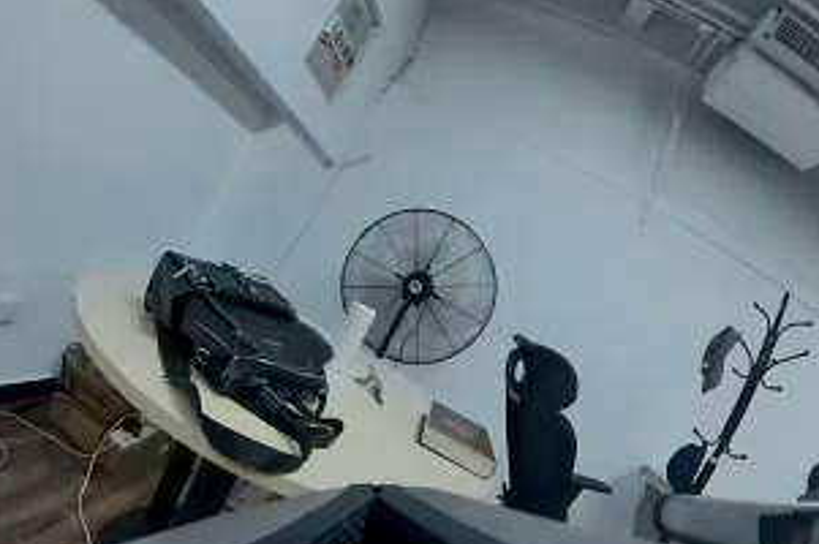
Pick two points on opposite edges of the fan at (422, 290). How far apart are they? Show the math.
Physical span ≈ 75.5 cm
Edges: (381, 218), (458, 353)
Apparent span = √((458 - 381)² + (353 - 218)²) = 155 px
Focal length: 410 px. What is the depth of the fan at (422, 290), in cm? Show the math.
Distance = focal length × physical span / apparent span = 410 × 75.5 / 155 = 199.7 cm
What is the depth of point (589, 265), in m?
2.034
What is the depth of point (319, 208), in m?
2.278
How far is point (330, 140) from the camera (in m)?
2.040
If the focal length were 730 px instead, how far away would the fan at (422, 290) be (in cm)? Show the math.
Distance = focal length × physical span / apparent span = 730 × 75.5 / 155 = 355.6 cm
